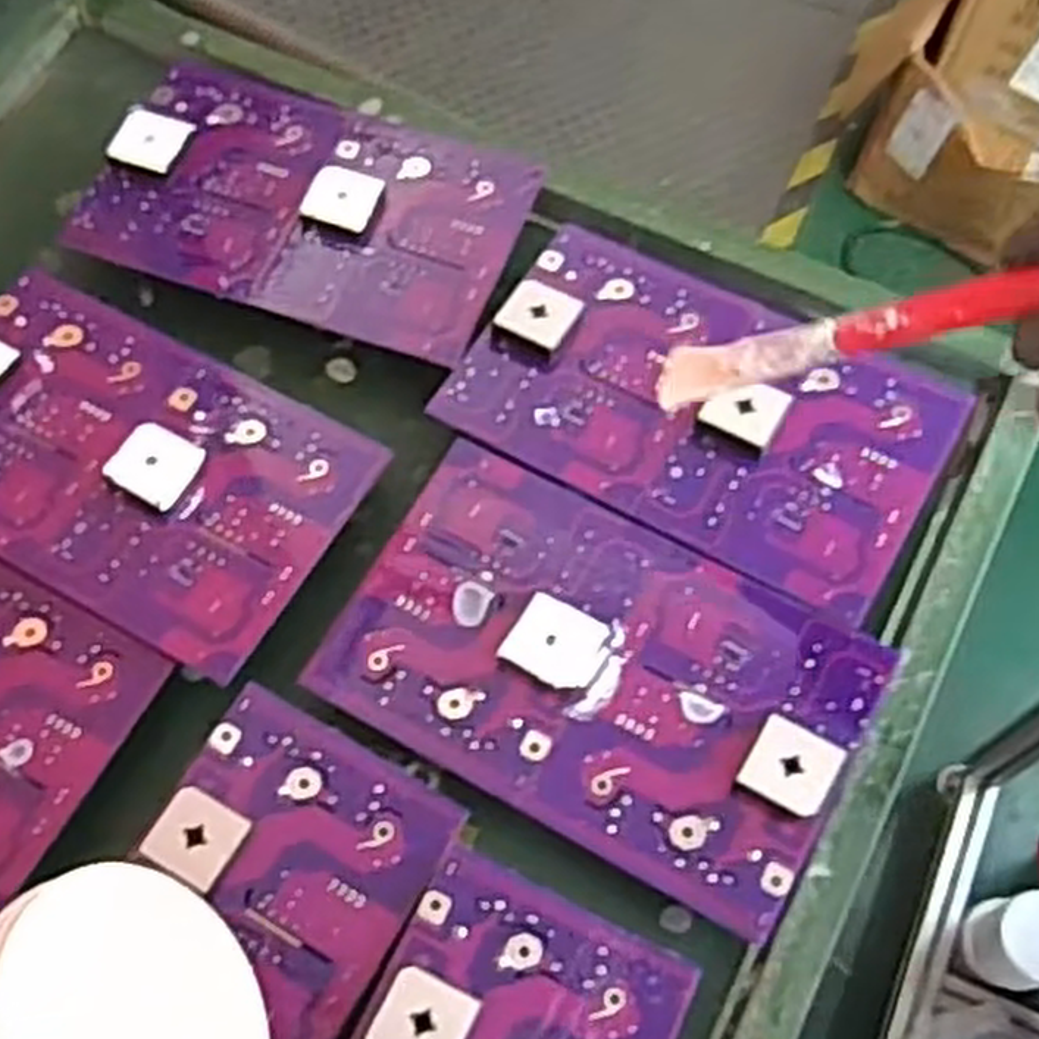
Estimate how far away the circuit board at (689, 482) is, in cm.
49.8
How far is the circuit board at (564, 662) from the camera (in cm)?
44.9
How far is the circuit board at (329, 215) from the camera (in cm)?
54.5
